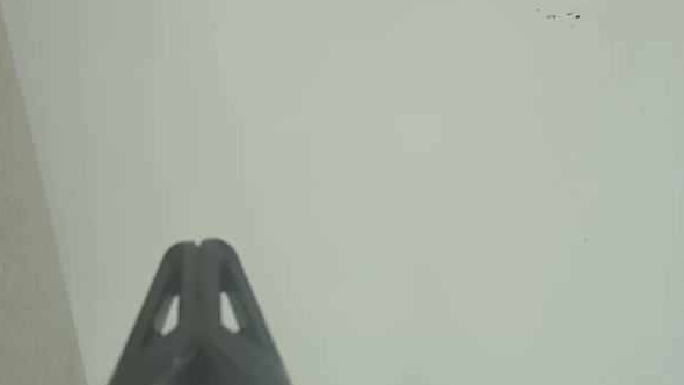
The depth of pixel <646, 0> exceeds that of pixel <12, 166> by 23.9 cm.
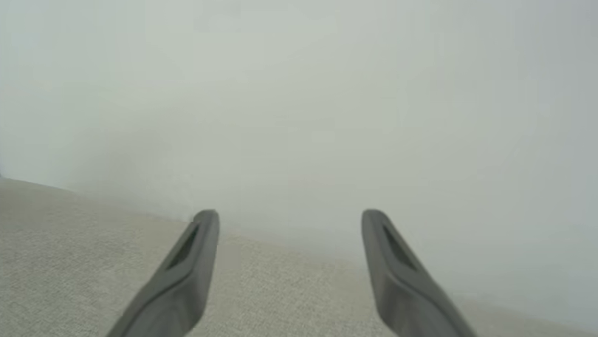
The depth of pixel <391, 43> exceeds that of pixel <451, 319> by 38.8 cm.
